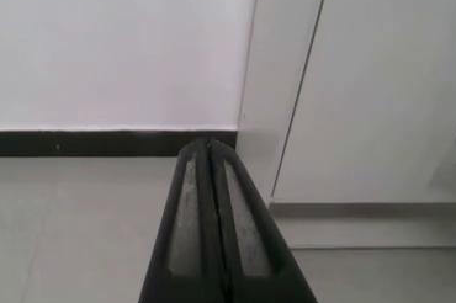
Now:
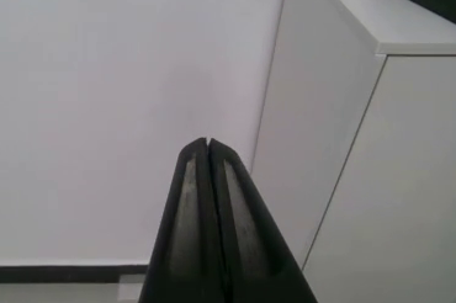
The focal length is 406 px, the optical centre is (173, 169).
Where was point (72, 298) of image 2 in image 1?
[62, 170]
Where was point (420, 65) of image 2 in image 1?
out of view
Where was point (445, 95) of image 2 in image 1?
out of view
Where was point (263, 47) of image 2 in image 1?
out of view
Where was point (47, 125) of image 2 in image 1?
out of view
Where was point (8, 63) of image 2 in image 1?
out of view
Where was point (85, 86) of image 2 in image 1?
out of view
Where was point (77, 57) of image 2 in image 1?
out of view
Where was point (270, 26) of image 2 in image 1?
out of view
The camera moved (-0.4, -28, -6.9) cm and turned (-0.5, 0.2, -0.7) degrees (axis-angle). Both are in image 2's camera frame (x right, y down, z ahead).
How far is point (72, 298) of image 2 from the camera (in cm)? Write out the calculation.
Match in image 1: (62, 170)
Lens distortion: small
Without the rotation = (62, 170) rotated by (0.5, -0.2, 0.7) degrees = (60, 165)
Parallax in y = 165 - 298 = -133 px
Pixels from centre = 165 - 169 = -4 px
Depth = (focal length × move down - pixels from centre × move ahead) / parallax = (406 × (-28) - (-4) × (-6.9)) / (-133) = (-11368 - 27.6) / (-133) = -11395.6 / (-133) = 85.7 cm
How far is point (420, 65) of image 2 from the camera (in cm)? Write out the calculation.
Match in image 1: out of view, so can't triangulate
Estimated depth ≈ 28.5 cm
